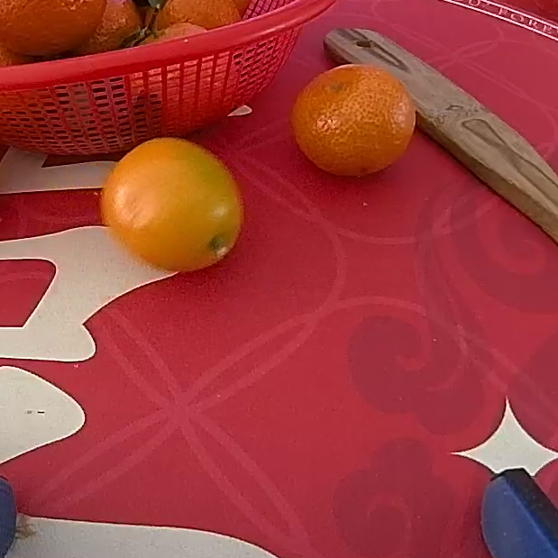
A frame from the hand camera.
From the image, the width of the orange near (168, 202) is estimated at 1.4 inches.
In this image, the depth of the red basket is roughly 5.6 inches.
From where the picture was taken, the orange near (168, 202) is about 5.0 inches away.
